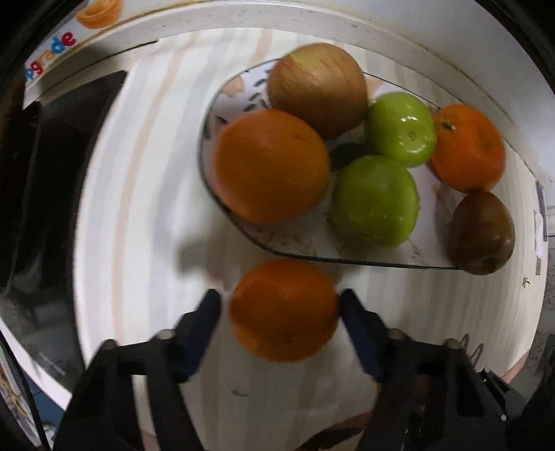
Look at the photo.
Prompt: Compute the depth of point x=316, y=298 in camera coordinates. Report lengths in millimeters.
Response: Close to 98 mm.

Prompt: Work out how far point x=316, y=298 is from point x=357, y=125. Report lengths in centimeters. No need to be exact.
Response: About 11 cm.

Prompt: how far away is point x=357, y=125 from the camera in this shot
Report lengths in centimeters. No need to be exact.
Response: Its depth is about 12 cm.

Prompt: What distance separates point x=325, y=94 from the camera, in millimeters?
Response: About 93 mm from the camera.

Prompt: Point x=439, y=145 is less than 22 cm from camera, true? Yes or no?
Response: yes

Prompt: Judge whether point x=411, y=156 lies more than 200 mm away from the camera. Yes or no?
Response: no

